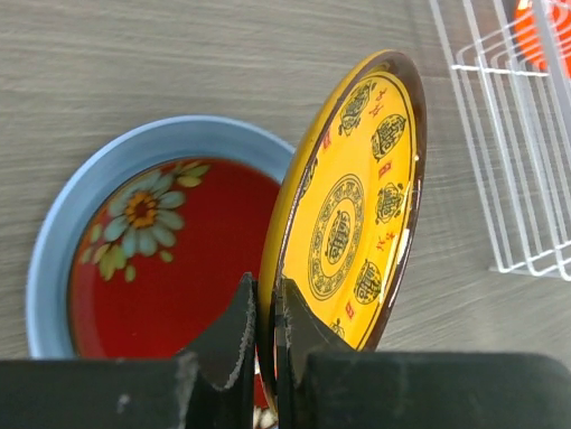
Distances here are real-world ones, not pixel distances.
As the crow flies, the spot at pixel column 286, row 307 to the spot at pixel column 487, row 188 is 390 millimetres.
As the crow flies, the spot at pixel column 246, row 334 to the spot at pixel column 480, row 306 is 363 millimetres.
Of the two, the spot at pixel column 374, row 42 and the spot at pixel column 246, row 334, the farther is the spot at pixel column 374, row 42.
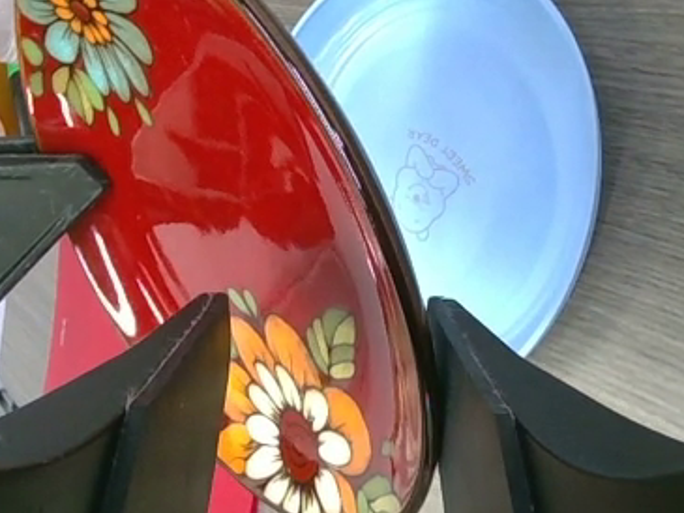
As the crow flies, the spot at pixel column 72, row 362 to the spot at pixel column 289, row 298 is 501 millimetres.
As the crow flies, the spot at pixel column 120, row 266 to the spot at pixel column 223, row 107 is 88 millimetres.
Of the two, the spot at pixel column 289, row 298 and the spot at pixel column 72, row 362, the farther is the spot at pixel column 72, row 362.
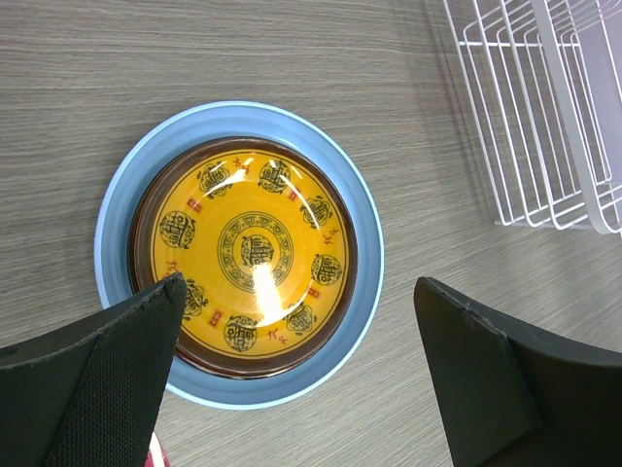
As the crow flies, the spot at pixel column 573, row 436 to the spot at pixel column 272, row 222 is 217 millimetres.
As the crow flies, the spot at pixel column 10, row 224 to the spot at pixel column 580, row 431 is 256 millimetres.
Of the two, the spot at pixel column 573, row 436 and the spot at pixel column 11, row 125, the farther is the spot at pixel column 11, row 125.
